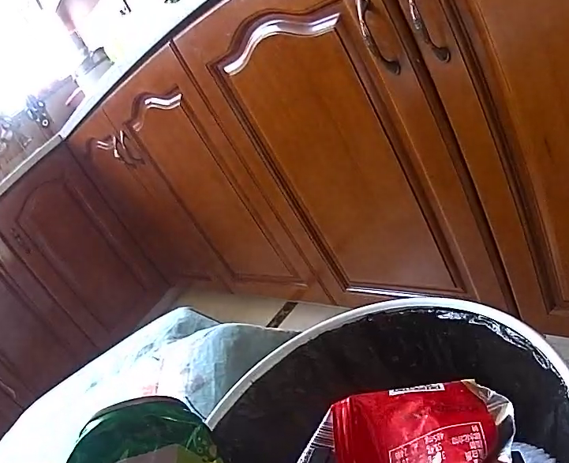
[request] please estimate depth for the spot at column 38, row 369
[reply] 1.45 m
[request] Given the spot at column 385, row 194 and the spot at column 76, row 45, return the one closer to the camera.
[reply] the spot at column 385, row 194
[request] How far from the camera would you say the spot at column 204, row 409 is?
[reply] 0.31 m
